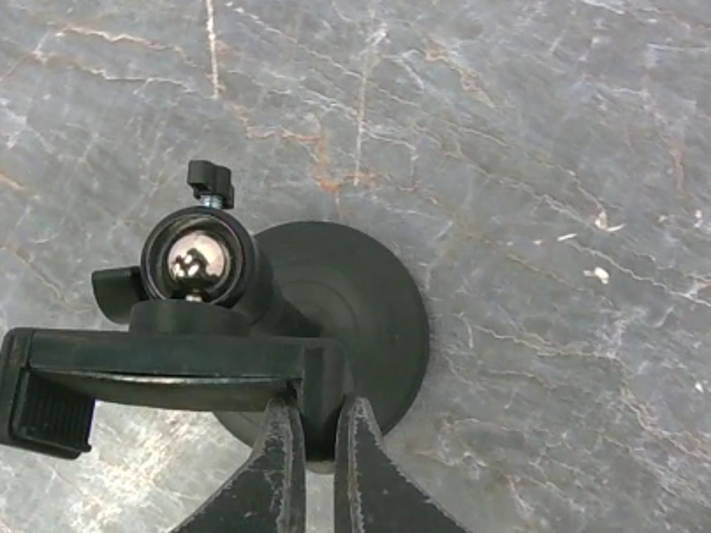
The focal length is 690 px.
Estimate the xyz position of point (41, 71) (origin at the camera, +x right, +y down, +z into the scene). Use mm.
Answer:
(-173, -107, 380)

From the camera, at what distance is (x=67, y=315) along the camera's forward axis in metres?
0.347

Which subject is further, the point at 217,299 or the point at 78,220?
the point at 78,220

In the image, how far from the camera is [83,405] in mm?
154

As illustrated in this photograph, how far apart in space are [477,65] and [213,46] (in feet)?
0.450

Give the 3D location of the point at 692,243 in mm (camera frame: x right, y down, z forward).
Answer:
(151, -10, 314)

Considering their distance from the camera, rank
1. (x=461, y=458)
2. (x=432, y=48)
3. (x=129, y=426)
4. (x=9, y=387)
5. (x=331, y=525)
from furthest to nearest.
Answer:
(x=432, y=48) > (x=129, y=426) > (x=461, y=458) > (x=9, y=387) > (x=331, y=525)

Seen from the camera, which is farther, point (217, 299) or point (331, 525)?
point (217, 299)

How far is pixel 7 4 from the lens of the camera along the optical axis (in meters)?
0.393

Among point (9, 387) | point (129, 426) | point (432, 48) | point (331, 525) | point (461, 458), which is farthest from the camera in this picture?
point (432, 48)

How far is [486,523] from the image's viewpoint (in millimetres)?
299

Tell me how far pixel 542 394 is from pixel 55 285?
0.248 metres

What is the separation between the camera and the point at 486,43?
34.8cm

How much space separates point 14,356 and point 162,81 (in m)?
0.256

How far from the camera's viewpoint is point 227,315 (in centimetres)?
15.2

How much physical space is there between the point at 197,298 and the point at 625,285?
0.732 feet

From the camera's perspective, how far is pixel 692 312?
0.308 meters

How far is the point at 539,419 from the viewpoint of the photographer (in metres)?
0.306

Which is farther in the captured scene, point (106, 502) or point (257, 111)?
point (257, 111)

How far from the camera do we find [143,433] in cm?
32.8

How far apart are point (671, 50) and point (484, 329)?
0.523 feet

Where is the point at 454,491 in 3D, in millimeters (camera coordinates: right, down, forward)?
(45, 101, 304)

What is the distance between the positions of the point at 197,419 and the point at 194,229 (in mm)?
190
